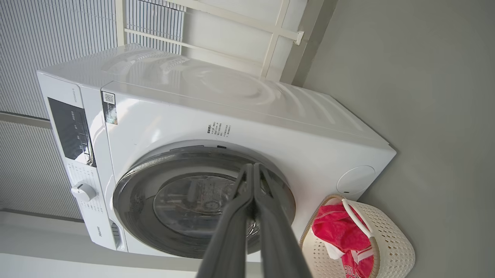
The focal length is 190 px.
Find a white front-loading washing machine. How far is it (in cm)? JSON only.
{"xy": [165, 119], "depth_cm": 38.4}
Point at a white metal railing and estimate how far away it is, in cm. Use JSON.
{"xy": [277, 33], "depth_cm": 114.5}
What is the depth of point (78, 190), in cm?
44.6
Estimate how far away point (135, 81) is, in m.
0.41
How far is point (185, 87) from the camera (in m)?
0.46
